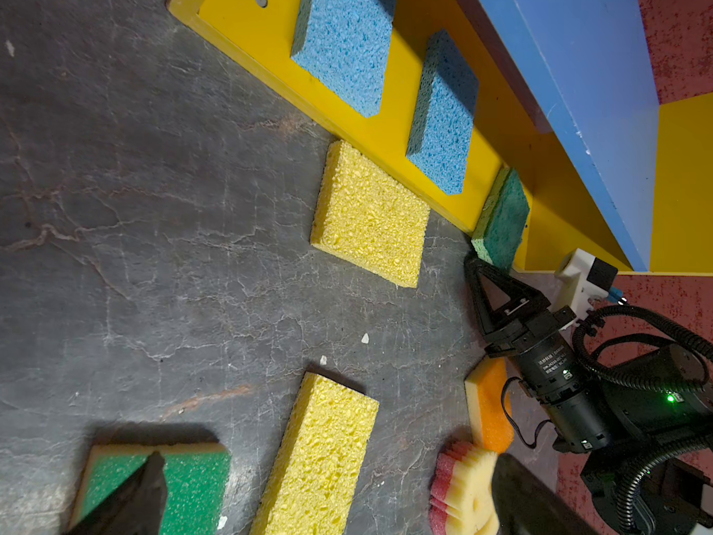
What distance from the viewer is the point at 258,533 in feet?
0.699

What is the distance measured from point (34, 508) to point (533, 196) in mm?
597

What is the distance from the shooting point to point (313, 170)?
0.850 ft

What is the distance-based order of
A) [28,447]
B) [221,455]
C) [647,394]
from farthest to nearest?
[647,394]
[221,455]
[28,447]

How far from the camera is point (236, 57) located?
209 mm

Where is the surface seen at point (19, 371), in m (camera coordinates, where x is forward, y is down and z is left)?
(0.139, 0.043, 0.147)

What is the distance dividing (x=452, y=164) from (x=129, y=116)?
0.274 meters

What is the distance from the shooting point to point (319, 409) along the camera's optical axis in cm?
24.3

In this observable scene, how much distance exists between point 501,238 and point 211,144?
342mm

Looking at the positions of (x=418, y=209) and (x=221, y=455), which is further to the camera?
(x=418, y=209)

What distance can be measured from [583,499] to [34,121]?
92.7cm

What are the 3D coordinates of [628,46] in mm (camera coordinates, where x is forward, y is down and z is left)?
(322, -175, -230)

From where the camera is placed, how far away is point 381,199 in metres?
0.293

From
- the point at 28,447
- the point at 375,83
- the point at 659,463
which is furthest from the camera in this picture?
the point at 659,463

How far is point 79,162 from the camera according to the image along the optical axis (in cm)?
15.6

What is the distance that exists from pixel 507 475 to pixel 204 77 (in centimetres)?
22.6

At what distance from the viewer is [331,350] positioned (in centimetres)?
27.1

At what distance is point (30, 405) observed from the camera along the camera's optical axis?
142 millimetres

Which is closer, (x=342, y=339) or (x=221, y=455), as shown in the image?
(x=221, y=455)

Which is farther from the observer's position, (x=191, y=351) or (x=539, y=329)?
(x=539, y=329)

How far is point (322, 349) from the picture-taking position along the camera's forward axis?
0.868 feet

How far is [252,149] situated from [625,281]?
0.806 metres

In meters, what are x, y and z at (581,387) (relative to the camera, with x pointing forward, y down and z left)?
(0.353, 0.109, -0.215)
